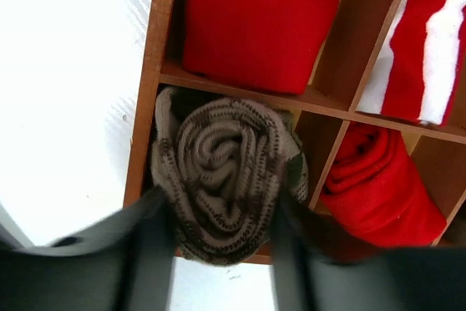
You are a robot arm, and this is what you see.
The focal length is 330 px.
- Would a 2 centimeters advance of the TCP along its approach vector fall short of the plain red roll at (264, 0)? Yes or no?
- yes
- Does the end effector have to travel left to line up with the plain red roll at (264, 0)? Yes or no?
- no
